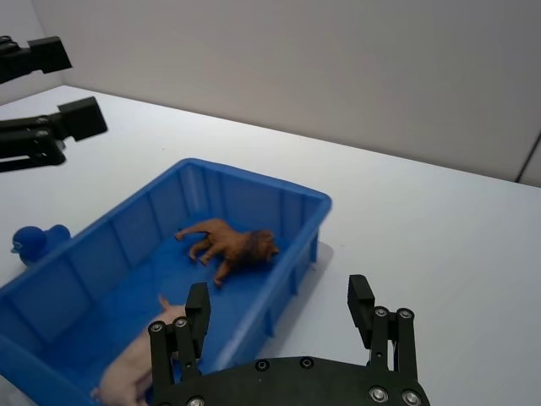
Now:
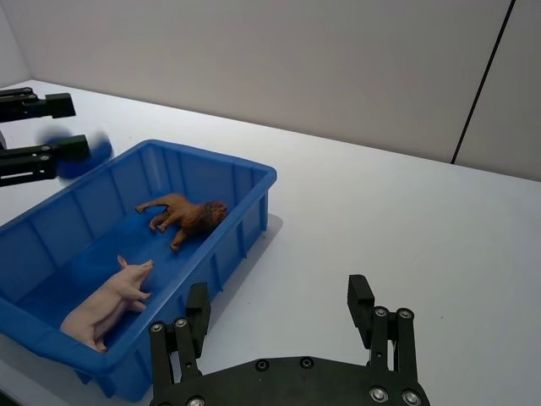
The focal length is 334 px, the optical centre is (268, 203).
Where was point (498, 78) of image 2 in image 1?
out of view
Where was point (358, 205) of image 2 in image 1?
[417, 233]
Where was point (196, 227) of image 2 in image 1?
[241, 259]
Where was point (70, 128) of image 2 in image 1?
[103, 138]
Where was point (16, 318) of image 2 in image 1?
[53, 385]
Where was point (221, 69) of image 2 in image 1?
[260, 76]
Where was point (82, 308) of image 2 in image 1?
[122, 361]
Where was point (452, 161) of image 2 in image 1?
[517, 180]
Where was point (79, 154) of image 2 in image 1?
moved
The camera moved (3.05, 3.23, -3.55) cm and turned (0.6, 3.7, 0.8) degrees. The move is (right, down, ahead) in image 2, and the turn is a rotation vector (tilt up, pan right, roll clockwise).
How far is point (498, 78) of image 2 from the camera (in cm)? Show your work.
Match in image 1: out of view, so can't triangulate
Depth by eye ≈ 41.6 cm
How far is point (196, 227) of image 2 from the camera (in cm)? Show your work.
Match in image 1: (241, 259)
Lens distortion: small
Corrected for the turn = (241, 259) rotated by (-0.6, -3.7, -0.8) degrees = (220, 264)
Shift in y = 264 - 227 = 37 px
Pixels from centre = 264 - 203 = 61 px
Depth = (focal length · move down - pixels from centre · move ahead) / shift = (334 · 3.23 - 61 · (-3.55)) / 37 = (1078.82 - (-216.55)) / 37 = 1295.37 / 37 = 35.0 cm
